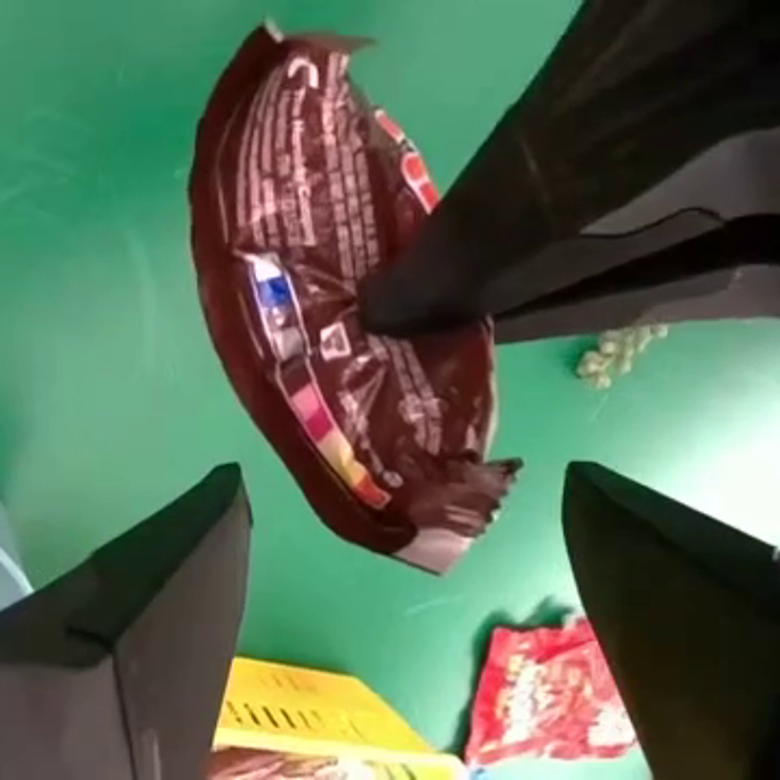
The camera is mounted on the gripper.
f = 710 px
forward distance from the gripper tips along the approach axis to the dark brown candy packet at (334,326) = 1.4 centimeters
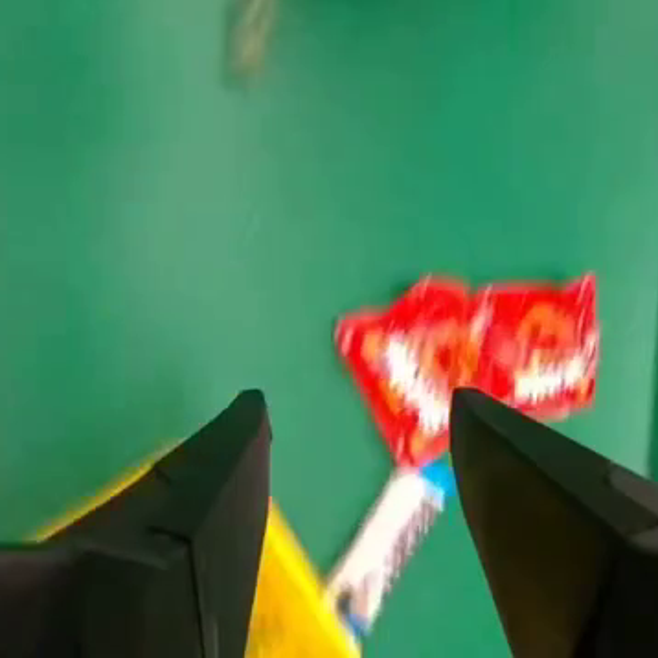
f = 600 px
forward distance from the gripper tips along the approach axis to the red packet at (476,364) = 17.4 centimeters
